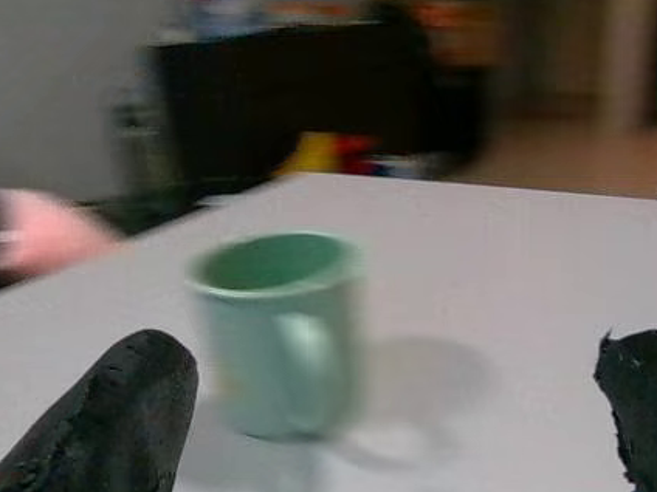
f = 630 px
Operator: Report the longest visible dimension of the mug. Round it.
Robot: My estimate is 11 centimeters.
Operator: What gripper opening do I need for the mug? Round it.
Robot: Maybe 7 centimeters.
